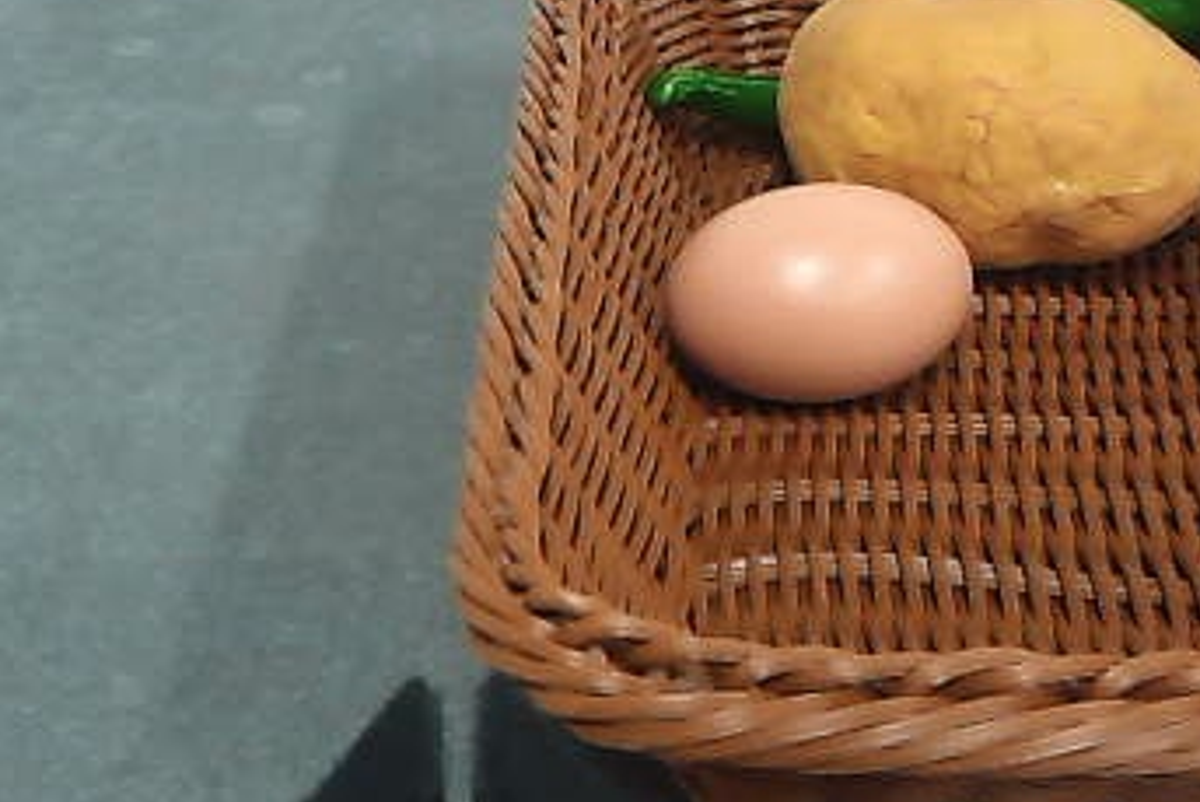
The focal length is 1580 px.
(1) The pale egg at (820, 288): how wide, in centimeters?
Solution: approx. 6.0 centimeters
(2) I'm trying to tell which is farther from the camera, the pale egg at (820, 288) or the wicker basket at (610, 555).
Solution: the pale egg
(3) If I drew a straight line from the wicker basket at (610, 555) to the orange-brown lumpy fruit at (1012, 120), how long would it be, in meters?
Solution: approx. 0.133 meters
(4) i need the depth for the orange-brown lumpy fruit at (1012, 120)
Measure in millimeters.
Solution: approx. 321 millimeters
